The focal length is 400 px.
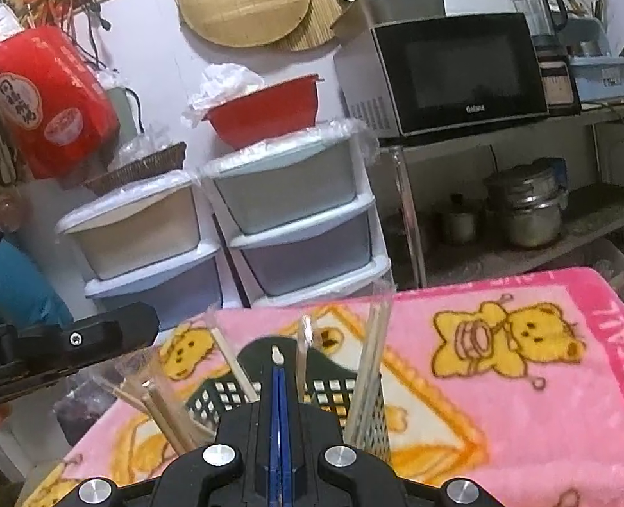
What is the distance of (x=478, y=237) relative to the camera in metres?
1.121

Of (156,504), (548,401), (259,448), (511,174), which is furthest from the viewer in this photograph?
(511,174)

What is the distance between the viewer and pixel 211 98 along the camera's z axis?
2.619ft

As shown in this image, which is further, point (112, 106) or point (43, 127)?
point (112, 106)

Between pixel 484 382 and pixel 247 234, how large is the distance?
58.4 cm

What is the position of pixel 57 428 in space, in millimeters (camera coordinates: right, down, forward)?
(-929, 637, 1121)

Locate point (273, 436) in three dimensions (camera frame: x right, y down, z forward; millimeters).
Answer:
(-9, 44, 88)

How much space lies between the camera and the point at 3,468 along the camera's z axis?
1.036 m

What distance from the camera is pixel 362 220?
0.886 metres

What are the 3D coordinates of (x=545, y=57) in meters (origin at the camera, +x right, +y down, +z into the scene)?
(0.652, -0.546, 0.848)

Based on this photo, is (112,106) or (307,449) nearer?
(307,449)

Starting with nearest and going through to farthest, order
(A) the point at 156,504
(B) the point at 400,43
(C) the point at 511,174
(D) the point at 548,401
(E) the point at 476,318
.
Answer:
(A) the point at 156,504 < (D) the point at 548,401 < (E) the point at 476,318 < (B) the point at 400,43 < (C) the point at 511,174

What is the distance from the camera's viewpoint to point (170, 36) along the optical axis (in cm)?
96.2

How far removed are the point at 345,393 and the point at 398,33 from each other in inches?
29.36

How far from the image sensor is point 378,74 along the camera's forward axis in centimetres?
80.7

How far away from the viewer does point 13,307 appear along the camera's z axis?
2.756 feet

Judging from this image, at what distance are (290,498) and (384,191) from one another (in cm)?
119.0

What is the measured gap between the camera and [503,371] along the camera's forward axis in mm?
410

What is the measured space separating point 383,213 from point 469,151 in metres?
0.384

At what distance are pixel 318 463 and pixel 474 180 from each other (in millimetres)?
1336

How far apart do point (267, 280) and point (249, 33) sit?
687 millimetres

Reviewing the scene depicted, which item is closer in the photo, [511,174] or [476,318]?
[476,318]

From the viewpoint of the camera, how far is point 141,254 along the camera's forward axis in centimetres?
81.0
